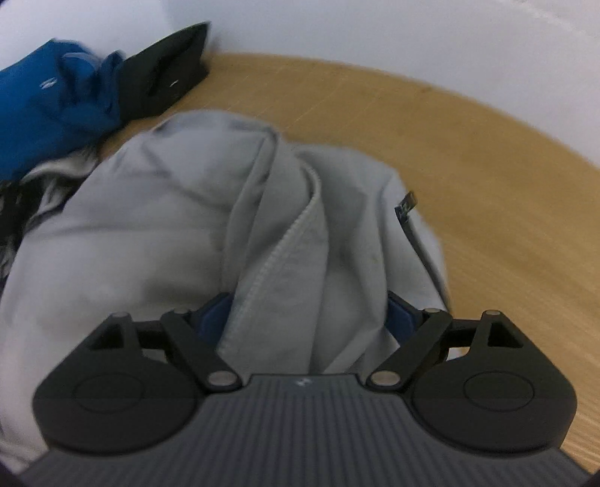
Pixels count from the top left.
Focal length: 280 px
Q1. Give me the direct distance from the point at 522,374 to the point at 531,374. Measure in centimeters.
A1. 0.3 cm.

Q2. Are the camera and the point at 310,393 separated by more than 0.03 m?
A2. Yep.

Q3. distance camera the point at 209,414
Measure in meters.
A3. 0.048 m.

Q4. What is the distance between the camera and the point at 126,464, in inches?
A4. 1.2 in.

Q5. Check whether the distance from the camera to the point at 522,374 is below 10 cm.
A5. Yep.

